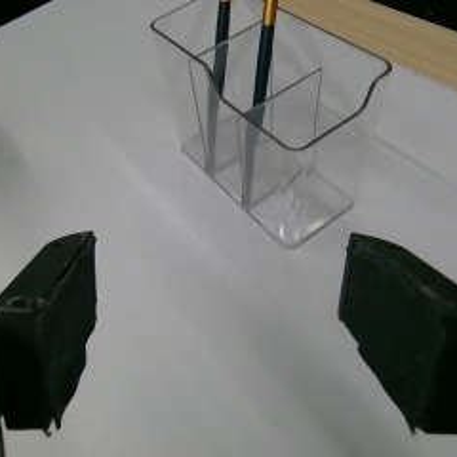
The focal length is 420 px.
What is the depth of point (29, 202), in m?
0.324
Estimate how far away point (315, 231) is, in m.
0.261
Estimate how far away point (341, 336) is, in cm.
22.1
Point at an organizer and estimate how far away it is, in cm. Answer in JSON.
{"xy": [280, 149], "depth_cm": 19.5}
